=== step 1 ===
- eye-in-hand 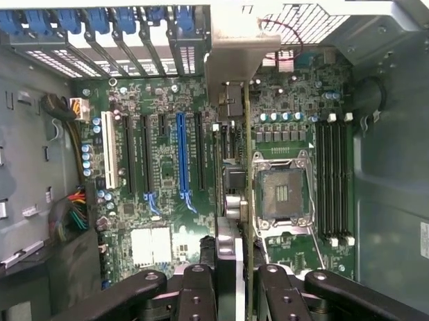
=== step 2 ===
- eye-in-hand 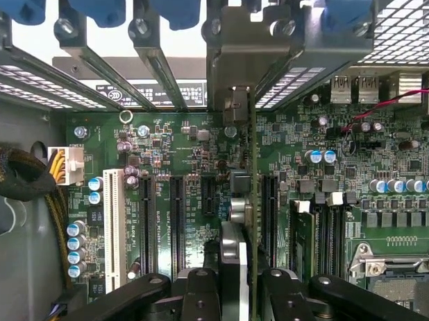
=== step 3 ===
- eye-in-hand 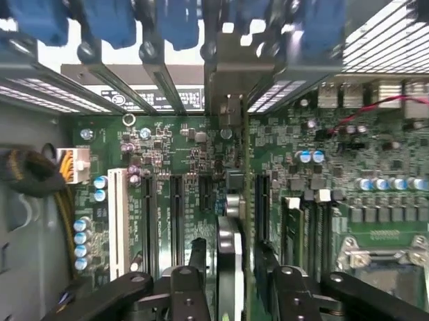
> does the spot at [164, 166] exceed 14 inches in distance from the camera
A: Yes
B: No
B
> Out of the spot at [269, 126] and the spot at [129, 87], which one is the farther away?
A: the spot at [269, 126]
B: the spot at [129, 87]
A
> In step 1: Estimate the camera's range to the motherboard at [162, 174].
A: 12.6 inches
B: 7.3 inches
A
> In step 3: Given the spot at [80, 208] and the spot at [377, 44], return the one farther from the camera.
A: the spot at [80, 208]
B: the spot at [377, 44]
A
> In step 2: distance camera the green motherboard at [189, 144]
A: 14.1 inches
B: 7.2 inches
B
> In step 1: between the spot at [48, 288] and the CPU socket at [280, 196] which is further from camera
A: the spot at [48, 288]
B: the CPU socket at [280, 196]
B
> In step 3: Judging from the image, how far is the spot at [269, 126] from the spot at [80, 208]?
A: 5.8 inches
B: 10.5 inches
A
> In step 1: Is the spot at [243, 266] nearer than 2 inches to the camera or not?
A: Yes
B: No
B
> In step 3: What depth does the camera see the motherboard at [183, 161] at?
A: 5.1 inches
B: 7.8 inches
B
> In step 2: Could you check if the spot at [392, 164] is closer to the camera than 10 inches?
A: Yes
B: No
A
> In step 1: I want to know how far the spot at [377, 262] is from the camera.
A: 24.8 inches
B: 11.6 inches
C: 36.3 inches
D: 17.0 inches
B
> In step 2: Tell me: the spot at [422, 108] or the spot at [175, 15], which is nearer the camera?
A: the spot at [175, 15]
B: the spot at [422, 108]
A
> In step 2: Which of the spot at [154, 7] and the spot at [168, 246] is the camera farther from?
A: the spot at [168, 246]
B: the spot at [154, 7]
A
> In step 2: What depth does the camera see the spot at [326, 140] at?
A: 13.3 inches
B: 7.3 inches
B
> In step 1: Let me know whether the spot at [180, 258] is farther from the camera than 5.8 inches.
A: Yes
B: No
A
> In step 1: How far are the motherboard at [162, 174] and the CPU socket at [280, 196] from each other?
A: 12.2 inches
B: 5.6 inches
B
